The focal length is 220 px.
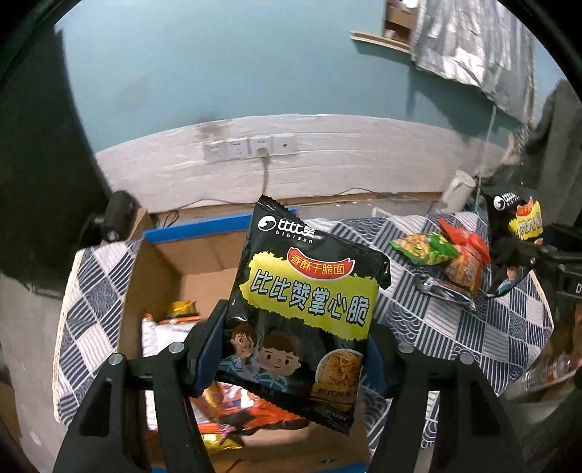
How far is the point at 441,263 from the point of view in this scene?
0.36 meters

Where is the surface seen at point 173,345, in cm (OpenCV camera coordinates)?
(-4.6, 4.0, 7.4)

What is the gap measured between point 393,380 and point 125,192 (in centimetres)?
107.9

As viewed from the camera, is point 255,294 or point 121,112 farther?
point 121,112

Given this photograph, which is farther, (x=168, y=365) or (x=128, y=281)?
(x=128, y=281)

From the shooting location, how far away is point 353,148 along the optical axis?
805 millimetres

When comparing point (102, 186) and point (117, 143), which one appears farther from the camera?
point (102, 186)

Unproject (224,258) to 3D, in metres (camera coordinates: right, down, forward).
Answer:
(-0.101, 0.021, 0.340)

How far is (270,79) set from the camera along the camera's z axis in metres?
0.56

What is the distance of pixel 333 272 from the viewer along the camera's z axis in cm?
10.0

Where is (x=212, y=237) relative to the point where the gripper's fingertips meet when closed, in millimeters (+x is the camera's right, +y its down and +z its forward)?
(-107, -46, 171)

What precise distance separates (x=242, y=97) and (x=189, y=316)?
2.183 feet

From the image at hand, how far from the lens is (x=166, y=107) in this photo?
569 millimetres

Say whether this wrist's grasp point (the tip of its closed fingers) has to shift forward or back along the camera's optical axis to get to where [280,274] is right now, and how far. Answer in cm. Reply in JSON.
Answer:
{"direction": "back", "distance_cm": 2.9}

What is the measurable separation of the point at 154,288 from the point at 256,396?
206 mm

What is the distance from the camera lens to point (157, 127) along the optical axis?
61.8 centimetres

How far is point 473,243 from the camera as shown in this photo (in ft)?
1.12

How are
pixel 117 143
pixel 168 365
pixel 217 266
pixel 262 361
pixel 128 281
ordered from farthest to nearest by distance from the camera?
1. pixel 117 143
2. pixel 217 266
3. pixel 128 281
4. pixel 262 361
5. pixel 168 365

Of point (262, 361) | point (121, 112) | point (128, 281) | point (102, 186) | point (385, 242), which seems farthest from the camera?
point (102, 186)

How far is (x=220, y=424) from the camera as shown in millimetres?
168

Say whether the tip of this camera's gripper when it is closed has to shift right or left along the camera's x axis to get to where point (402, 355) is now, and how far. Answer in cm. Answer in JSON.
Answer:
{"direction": "right", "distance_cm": 4.3}

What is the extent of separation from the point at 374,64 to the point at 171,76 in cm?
66.7

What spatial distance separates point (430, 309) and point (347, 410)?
322 mm

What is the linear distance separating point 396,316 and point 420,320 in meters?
0.05

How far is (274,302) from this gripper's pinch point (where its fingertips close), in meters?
0.04

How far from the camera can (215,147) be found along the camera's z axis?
2.410ft

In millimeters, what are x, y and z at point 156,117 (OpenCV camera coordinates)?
(-469, -450, 587)
